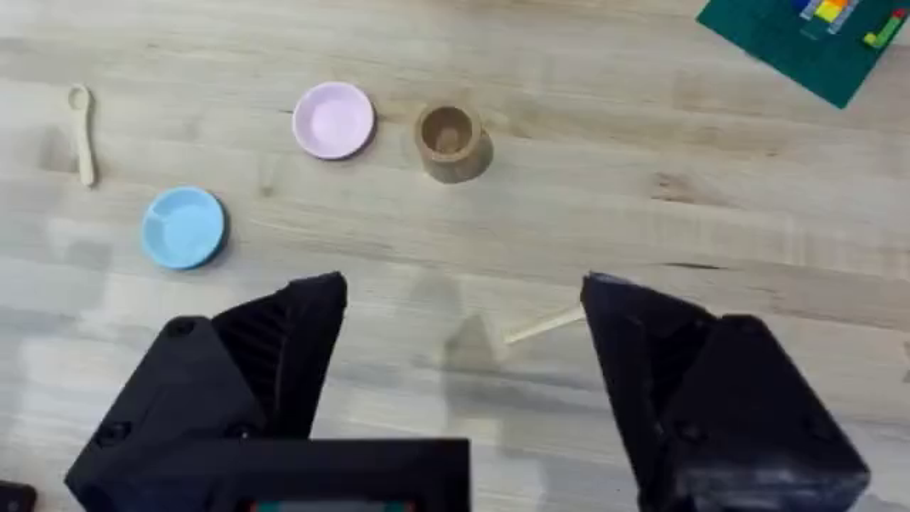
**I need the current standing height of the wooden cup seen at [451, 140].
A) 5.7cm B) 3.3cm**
A

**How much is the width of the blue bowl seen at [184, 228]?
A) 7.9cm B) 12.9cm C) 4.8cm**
A

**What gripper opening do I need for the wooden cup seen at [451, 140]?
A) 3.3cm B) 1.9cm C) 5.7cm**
C

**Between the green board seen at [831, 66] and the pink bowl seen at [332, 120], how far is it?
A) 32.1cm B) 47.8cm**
B

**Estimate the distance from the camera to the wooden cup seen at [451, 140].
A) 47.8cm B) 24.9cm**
A

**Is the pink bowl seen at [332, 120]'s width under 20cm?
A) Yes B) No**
A

